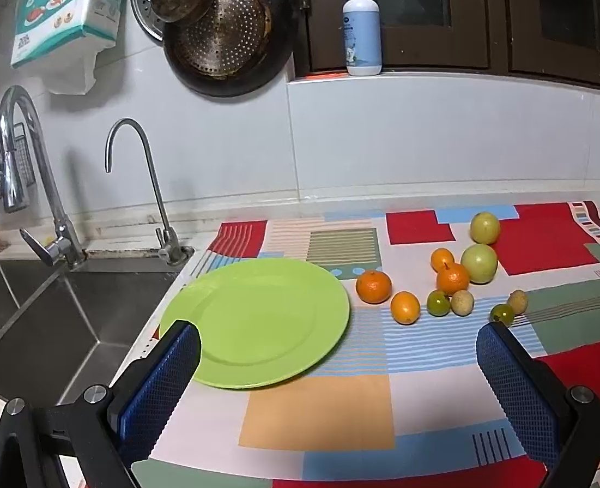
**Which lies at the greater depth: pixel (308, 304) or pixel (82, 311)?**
Pixel (82, 311) lies farther out.

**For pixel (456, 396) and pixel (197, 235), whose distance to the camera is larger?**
Pixel (197, 235) is the farther one.

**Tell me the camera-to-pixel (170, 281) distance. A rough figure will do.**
Pixel (170, 281) sits about 531 mm away.

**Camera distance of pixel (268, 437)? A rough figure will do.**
Roughly 246 mm.

